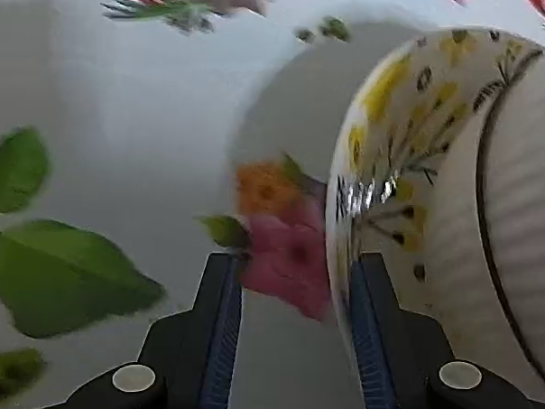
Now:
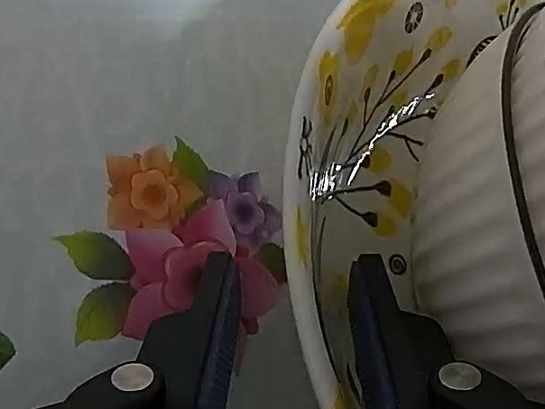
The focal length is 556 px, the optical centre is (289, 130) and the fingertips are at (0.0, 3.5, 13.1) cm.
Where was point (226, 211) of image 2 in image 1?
[317, 206]
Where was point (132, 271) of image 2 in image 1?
[250, 244]
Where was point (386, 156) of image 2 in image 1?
[409, 186]
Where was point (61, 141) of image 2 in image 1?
[199, 152]
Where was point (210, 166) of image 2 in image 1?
[307, 173]
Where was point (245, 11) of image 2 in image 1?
[333, 60]
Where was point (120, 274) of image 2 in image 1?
[243, 246]
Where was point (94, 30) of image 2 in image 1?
[221, 72]
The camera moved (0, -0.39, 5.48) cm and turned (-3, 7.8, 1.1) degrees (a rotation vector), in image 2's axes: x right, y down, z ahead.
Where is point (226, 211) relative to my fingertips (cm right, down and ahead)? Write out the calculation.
Match in image 1: (317, 206)
Lens distortion: small
Corrected for the turn = (317, 206) rotated by (3, -7.8, -1.1) degrees = (242, 177)
Shift in y = 177 - 211 = -34 px
Pixels from centre = 177 - 130 = 47 px
Depth = (focal length · move down - pixels from centre · move ahead) / shift = (556 · (-0.39) - 47 · 5.48) / (-34) = (-216.84 - 257.56) / (-34) = -474.4 / (-34) = 14.0 cm
Right of the camera = (x - centre x) · depth / focal length = (226 - 289) · 14.0 / 556 = -1.6 cm
Down from the camera = (y - centre y) · depth / focal length = (211 - 130) · 14.0 / 556 = 2.0 cm
From the fingertips = (right, down, depth) - fingertips = (-1.6, 2.0, 14.0) - (0.0, 3.5, 13.1) = (-1.6, -1.5, 0.9) cm
Between the fingers? maybe
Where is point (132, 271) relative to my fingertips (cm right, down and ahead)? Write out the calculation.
Match in image 1: (250, 244)
Lens distortion: small
Corrected for the turn = (250, 244) rotated by (3, -7.8, -1.1) degrees = (175, 217)
Shift in y = 217 - 271 = -54 px
Pixels from centre = 217 - 130 = 87 px
Depth = (focal length · move down - pixels from centre · move ahead) / shift = (556 · (-0.39) - 87 · 5.48) / (-54) = (-216.84 - 476.76) / (-54) = -693.6 / (-54) = 12.8 cm
Right of the camera ≈ -3.8 cm
Down from the camera ≈ 3.4 cm
From the fingertips = (right, down, depth) - fingertips = (-3.8, 3.4, 12.8) - (0.0, 3.5, 13.1) = (-3.8, -0.1, -0.3) cm
Between the fingers? maybe
